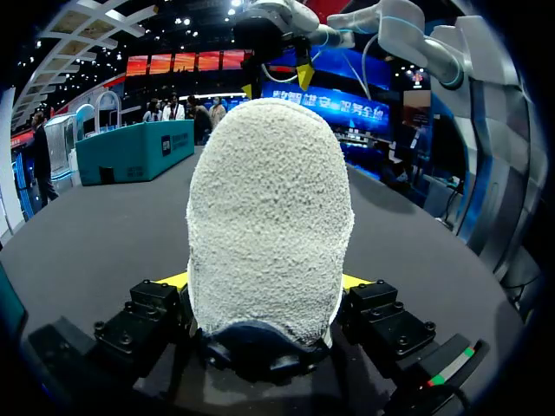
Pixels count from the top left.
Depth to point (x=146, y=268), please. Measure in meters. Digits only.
0.140
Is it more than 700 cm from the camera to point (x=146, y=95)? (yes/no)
no
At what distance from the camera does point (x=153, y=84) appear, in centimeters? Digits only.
349.9
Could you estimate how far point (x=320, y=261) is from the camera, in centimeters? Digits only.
6.1
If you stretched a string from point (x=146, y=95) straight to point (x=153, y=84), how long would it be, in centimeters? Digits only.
37.2
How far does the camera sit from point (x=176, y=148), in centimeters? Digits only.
50.3
